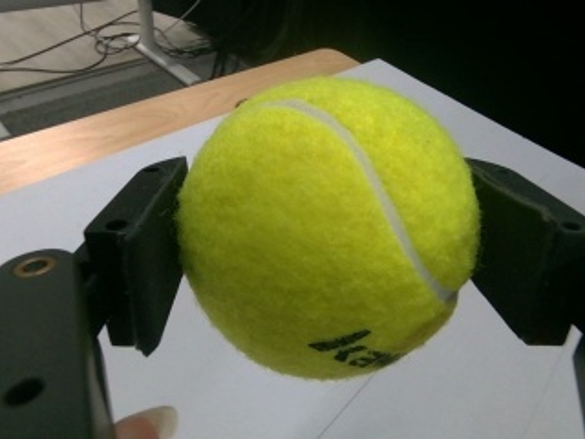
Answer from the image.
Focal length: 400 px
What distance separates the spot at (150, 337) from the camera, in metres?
About 0.083 metres.
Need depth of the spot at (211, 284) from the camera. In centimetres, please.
Approximately 8.6 centimetres.
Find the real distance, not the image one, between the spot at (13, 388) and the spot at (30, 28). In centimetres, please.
252.2 centimetres
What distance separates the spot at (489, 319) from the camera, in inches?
Roughly 12.3 inches from the viewpoint.
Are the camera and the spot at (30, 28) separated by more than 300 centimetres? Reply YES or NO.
NO
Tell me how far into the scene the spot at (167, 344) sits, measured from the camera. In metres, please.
It's roughly 0.254 metres from the lens.
